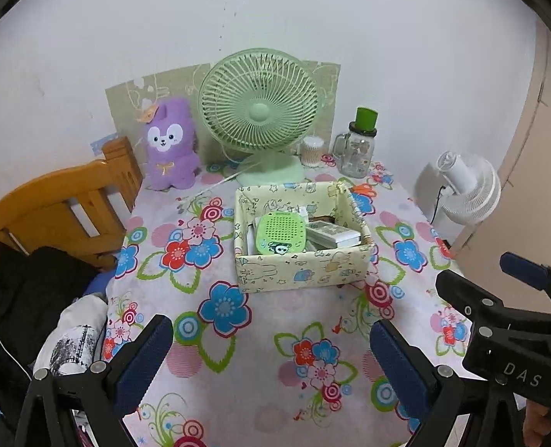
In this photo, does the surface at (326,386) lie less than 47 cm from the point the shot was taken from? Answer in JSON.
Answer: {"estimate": true}
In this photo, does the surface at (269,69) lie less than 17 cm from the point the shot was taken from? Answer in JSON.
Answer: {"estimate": false}
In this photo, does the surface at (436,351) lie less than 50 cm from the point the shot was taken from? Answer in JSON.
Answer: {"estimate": true}
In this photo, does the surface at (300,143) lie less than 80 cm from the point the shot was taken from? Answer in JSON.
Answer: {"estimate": true}
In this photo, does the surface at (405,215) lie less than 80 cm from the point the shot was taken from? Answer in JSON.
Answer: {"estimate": true}
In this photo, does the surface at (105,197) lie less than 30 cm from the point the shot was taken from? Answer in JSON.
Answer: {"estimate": false}
